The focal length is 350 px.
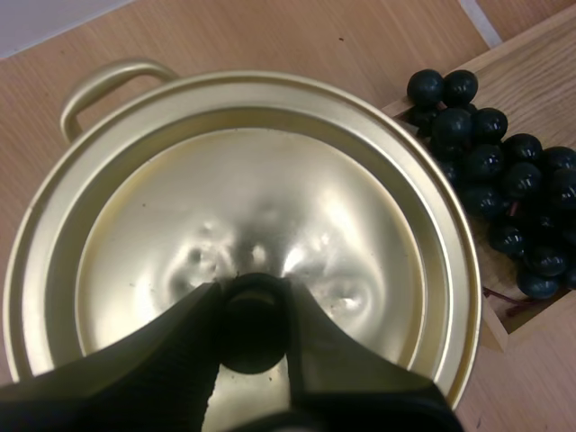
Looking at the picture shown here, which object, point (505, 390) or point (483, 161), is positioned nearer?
point (483, 161)

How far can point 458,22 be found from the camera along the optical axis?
0.250 metres

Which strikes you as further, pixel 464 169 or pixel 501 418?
pixel 501 418

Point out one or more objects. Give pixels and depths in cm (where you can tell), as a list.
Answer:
- grapes (504,189): 18.8 cm
- lid (271,199)
- pot handle (109,81): 12.9 cm

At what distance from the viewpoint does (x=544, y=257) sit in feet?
0.616

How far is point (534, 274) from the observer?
199 mm

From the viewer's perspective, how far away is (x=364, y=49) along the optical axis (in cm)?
24.0

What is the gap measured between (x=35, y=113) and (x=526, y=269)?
31.0cm

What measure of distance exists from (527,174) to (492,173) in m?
0.017

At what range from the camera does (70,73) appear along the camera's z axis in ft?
0.715

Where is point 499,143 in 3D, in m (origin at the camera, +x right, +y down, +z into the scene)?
(0.118, -0.041, 0.199)

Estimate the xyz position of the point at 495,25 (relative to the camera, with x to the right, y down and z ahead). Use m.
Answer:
(0.147, -0.138, 0.252)

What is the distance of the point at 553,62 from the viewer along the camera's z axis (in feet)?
0.798

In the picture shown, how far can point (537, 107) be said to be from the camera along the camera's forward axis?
23.8 centimetres

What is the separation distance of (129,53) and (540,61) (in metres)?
0.279

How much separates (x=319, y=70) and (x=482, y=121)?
107 mm

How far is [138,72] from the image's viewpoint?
0.131 metres

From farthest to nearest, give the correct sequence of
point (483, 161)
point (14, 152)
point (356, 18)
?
point (356, 18) > point (14, 152) > point (483, 161)
